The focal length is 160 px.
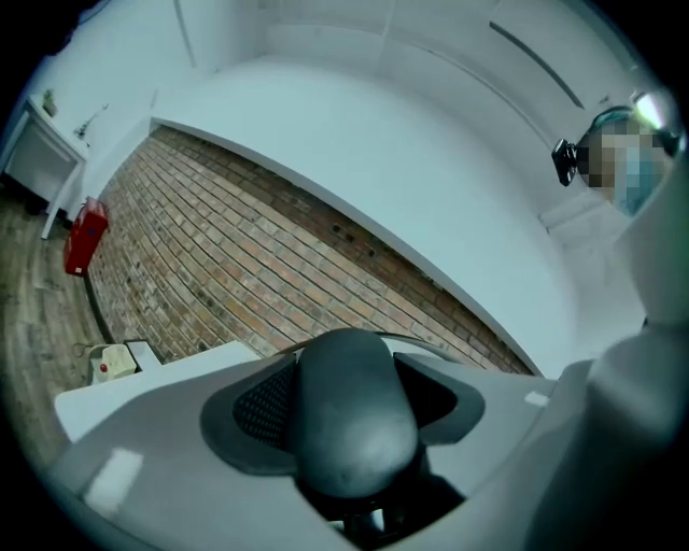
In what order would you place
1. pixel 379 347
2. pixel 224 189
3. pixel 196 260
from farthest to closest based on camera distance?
pixel 224 189 > pixel 196 260 > pixel 379 347

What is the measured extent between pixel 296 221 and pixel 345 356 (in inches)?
27.40

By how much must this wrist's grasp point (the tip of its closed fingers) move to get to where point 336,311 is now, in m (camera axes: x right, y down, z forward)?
(-0.037, 0.099, 0.531)

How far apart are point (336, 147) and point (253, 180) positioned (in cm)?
44.6

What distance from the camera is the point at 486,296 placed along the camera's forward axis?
24.05 inches

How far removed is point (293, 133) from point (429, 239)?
0.811 meters

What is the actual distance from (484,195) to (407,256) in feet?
2.424

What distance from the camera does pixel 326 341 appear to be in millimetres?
112

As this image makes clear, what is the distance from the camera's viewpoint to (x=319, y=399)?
0.074 meters

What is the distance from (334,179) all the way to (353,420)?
27.88 inches

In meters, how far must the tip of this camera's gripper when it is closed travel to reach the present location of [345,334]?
0.013

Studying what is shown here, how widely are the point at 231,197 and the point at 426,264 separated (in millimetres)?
957

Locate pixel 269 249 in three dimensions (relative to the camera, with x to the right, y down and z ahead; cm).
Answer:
(-31.3, -10.4, 65.0)

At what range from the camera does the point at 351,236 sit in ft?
2.360

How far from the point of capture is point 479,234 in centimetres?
67.9

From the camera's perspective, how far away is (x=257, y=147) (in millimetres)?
592

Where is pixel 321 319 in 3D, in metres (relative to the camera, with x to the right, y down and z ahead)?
(-0.088, 0.179, 0.625)

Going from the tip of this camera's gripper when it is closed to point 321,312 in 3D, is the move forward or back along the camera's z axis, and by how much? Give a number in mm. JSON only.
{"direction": "forward", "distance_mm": 521}

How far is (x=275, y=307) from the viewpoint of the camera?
0.606 m

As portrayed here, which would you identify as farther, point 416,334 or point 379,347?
point 416,334

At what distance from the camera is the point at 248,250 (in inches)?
24.97

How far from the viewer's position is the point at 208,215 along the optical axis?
0.634m

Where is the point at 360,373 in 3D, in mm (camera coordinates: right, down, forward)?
(10, 59, 87)

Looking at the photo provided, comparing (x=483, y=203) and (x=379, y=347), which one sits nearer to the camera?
(x=379, y=347)

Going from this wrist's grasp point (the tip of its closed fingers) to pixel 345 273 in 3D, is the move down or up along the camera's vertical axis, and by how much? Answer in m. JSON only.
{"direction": "up", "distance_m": 0.053}

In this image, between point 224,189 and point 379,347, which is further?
point 224,189

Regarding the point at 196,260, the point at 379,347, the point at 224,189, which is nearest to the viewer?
the point at 379,347
